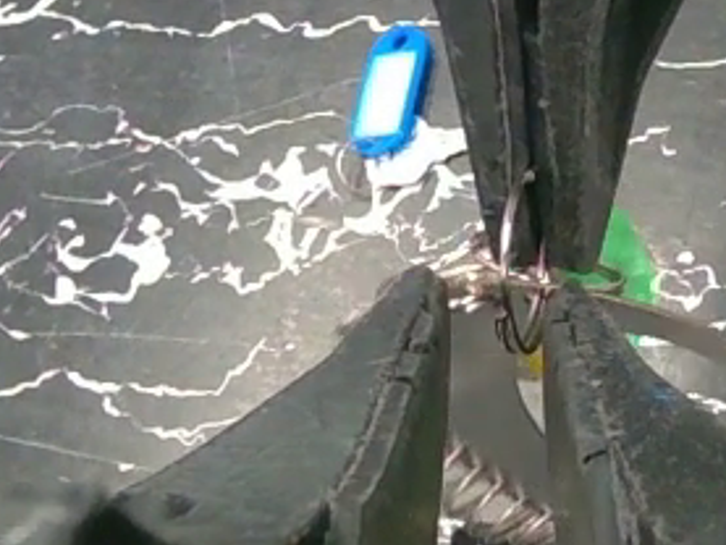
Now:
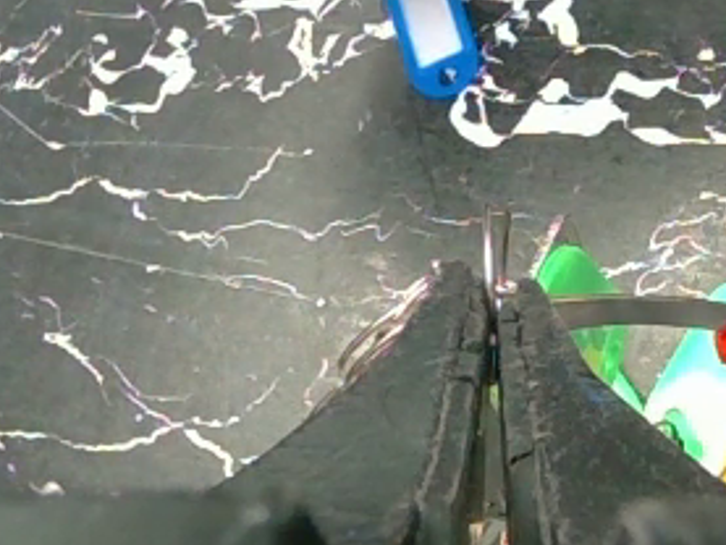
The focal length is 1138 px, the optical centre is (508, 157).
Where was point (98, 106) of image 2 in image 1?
[65, 294]
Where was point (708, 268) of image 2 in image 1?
hidden
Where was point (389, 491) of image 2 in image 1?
on the gripper
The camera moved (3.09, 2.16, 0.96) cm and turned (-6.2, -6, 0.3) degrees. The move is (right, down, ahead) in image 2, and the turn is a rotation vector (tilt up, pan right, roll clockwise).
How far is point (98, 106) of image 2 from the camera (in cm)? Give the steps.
In image 1: (65, 294)
Lens distortion: small
Corrected for the turn = (65, 294) rotated by (6.2, 6, -0.3) degrees = (200, 169)
Shift in x = 200 - 98 = 102 px
Pixels from centre = 200 - 508 = -308 px
Depth = (focal length × move right - pixels from centre × move ahead) / shift = (1138 × 3.09 - (-308) × 0.96) / 102 = (3516.42 - (-295.68)) / 102 = 3812.1 / 102 = 37.4 cm
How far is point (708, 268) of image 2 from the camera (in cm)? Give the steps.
In image 1: hidden, so can't triangulate
Estimated depth ≈ 28.9 cm
